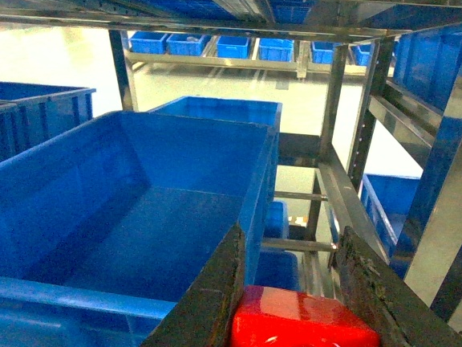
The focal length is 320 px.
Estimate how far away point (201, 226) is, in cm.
58.6
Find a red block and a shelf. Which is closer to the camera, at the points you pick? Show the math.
Red block: at (301, 318), depth ≈ 7.2 cm
Shelf: at (330, 106), depth ≈ 97.3 cm
Compare the depths: 7.2 < 97.3
Closer to the camera: red block
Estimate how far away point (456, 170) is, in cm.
24.0
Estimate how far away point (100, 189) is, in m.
0.60
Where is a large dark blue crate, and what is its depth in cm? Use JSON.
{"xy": [121, 203], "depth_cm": 62.5}
